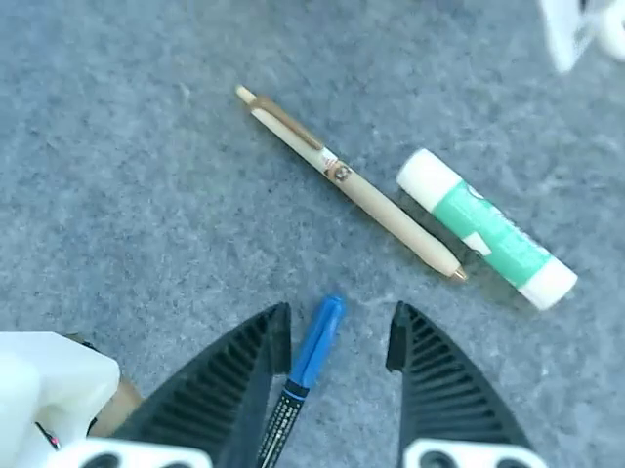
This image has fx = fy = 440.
<question>How far does the camera sit from the blue pen at 314,346?</question>
<answer>19.0 cm</answer>
<question>Estimate the distance between the camera and the beige pen at 347,180.</question>
<answer>20.1 cm</answer>
<question>From the viewpoint of this shot, is pixel 443,135 under 34 cm away?</question>
<answer>yes</answer>
<question>Of pixel 72,88 and pixel 581,276, which one is farther from the camera?</question>
<answer>pixel 72,88</answer>
<question>Measure the blue pen at 314,346 to the beige pen at 347,180, straight line.</question>
<answer>7.5 cm</answer>
<question>In this picture, how far from the camera is pixel 597,291?</question>
<answer>18.2 cm</answer>
